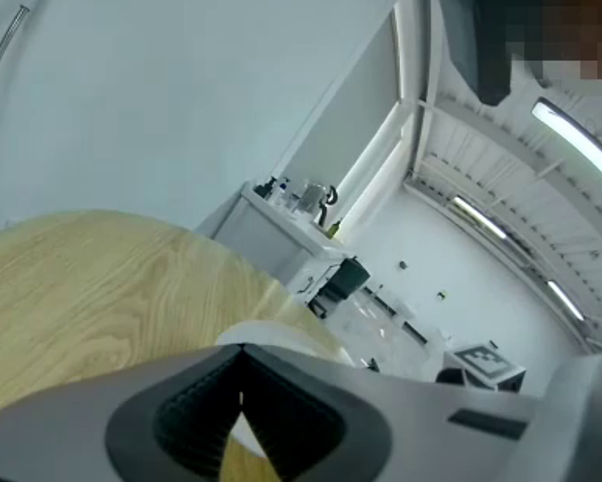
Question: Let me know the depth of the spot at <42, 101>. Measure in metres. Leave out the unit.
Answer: 0.28

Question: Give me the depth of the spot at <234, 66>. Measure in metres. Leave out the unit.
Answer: 0.66

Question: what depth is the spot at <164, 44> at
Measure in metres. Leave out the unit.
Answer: 0.44

